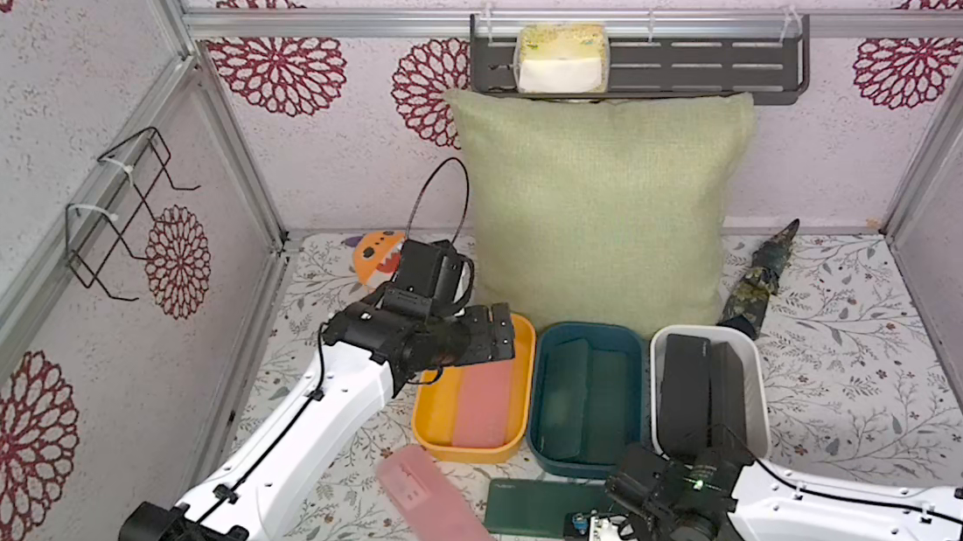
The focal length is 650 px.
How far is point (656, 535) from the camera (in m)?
0.703
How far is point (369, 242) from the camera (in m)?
1.108
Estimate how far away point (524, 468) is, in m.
0.940
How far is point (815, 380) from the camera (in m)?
1.032
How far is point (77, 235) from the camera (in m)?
0.721
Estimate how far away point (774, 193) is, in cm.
123.3
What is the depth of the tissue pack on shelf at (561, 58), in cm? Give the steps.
Edge pixels: (561, 21), (561, 95)
Physical size ≈ 10.8 cm
Size in pixels = 95 − 21 = 74 px
Distance = focal length × physical size ÷ size in pixels = 650 × 10.8 ÷ 74 = 94.9 cm
